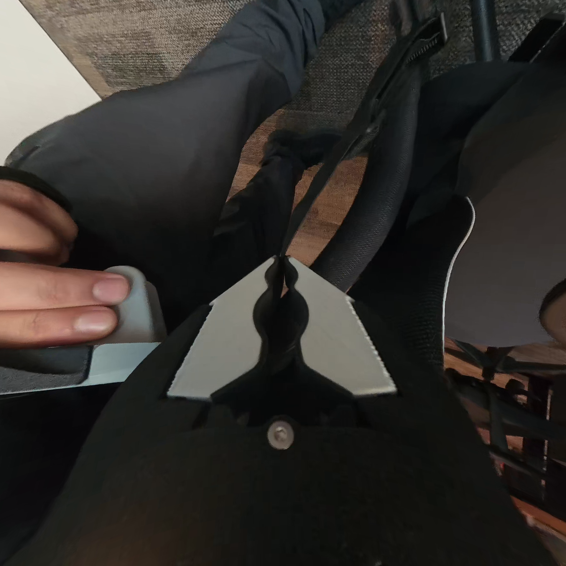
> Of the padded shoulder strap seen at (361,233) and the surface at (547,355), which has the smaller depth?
the padded shoulder strap seen at (361,233)
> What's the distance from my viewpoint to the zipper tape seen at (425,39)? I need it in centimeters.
about 17.5 cm
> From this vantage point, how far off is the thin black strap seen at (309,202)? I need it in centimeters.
about 18.7 cm
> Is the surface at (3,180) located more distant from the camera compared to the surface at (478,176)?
no
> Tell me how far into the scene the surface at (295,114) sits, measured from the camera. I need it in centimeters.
about 79.4 cm
